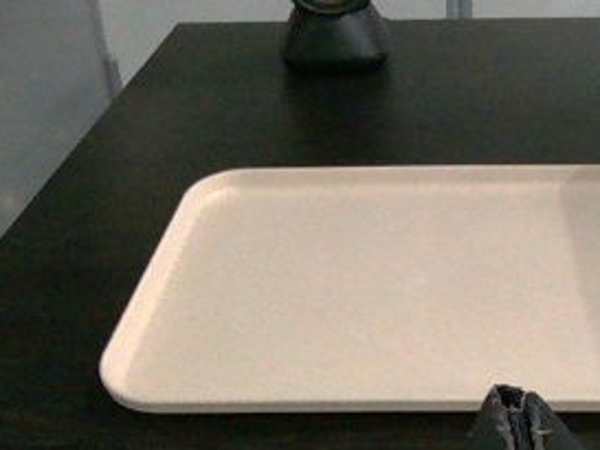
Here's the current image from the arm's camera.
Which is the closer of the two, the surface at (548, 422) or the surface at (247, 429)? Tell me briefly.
The surface at (548, 422) is closer to the camera.
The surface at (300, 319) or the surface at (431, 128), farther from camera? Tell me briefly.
I'd go with the surface at (431, 128).
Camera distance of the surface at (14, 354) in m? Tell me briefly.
Maybe 0.469 m.
